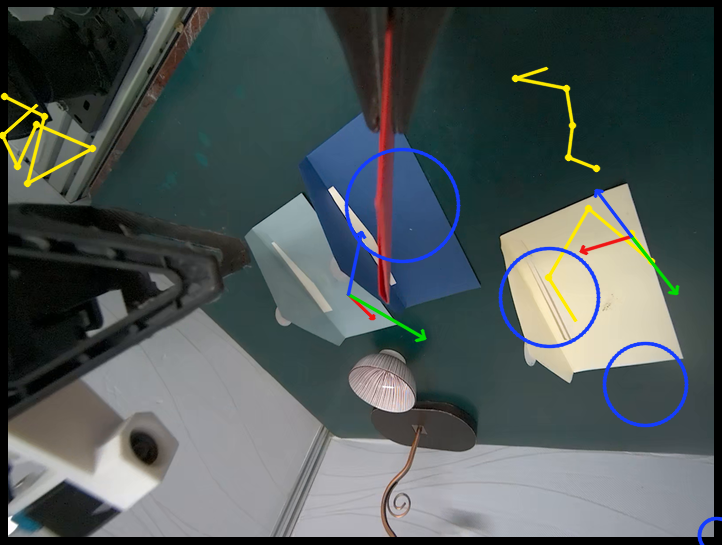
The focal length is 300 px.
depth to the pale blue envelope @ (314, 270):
0.437 m
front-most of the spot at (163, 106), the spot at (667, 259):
the spot at (667, 259)
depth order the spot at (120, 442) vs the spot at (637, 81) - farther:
the spot at (637, 81)
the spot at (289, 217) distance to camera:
0.397 m
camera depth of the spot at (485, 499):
0.498 m
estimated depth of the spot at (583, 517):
0.403 m
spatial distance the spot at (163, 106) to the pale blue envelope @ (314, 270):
0.250 m
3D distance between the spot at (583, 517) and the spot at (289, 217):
0.588 m
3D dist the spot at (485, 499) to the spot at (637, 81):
0.589 m
